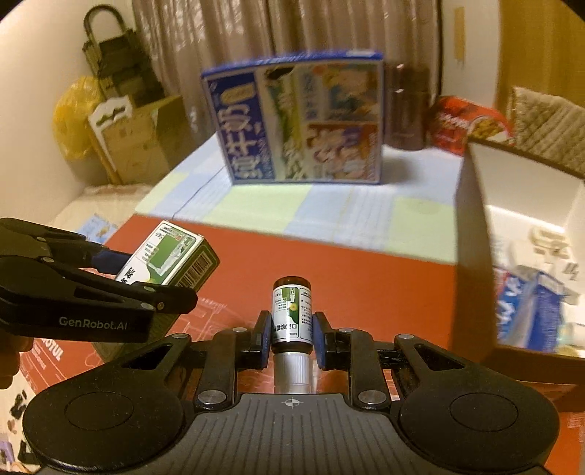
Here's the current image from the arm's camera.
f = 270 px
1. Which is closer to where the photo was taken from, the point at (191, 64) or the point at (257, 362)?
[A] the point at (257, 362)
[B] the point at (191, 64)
[A]
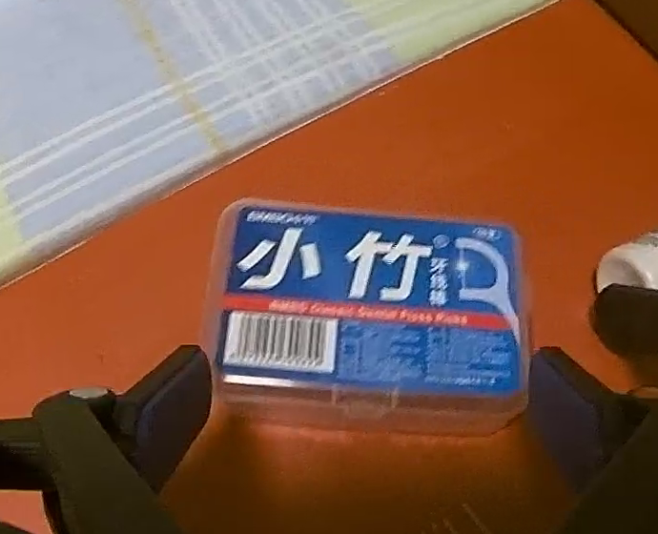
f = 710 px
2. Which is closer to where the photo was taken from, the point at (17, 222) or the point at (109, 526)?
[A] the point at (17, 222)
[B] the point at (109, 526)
[B]
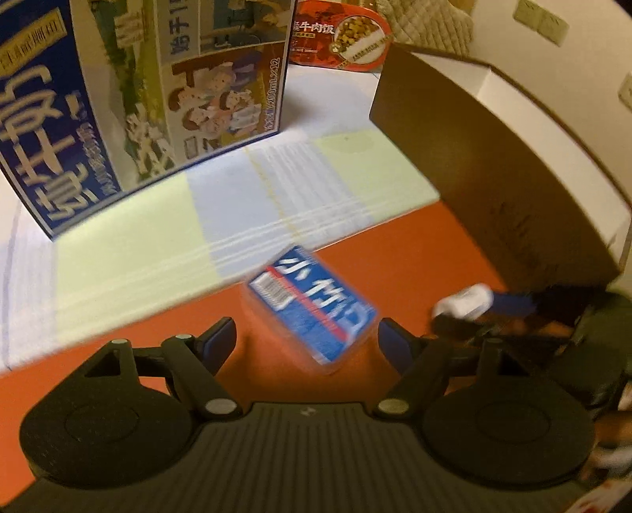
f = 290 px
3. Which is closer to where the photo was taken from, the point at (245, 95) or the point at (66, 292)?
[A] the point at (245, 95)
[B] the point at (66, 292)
[B]
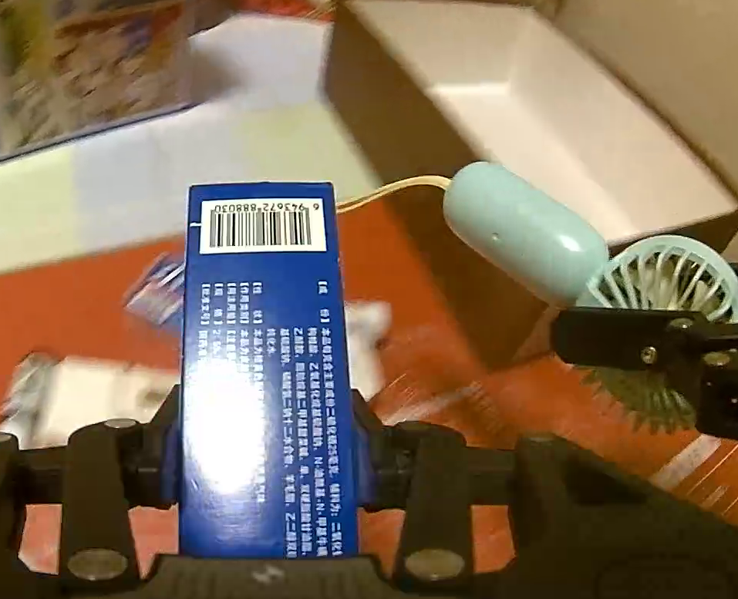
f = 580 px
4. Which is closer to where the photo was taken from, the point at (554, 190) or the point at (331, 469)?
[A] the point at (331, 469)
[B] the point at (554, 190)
[A]
